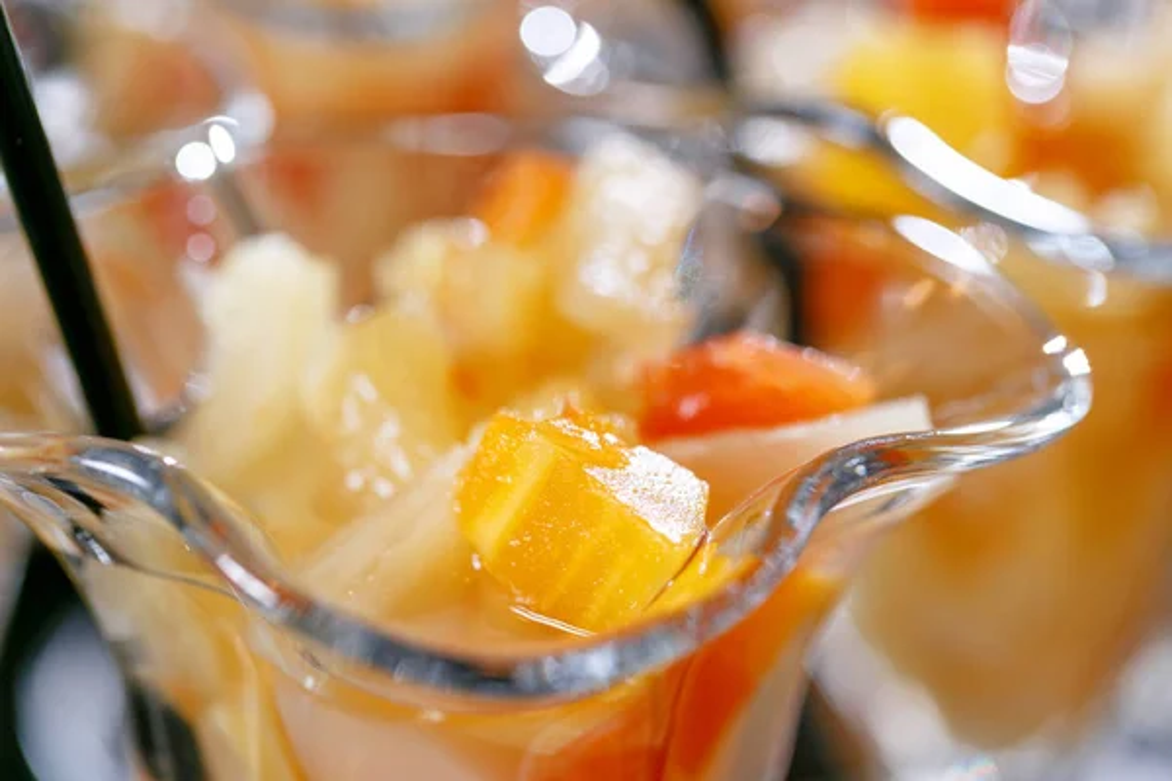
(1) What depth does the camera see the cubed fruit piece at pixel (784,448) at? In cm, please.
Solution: 18.1
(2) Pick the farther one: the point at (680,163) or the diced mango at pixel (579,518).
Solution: point at (680,163)
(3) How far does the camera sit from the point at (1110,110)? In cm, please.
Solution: 26.4
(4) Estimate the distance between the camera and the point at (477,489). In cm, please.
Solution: 16.9
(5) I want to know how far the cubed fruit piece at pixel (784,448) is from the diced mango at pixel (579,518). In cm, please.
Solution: 2.4
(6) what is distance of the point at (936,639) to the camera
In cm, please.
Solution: 24.5
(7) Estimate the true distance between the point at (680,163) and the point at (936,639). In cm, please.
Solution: 6.6
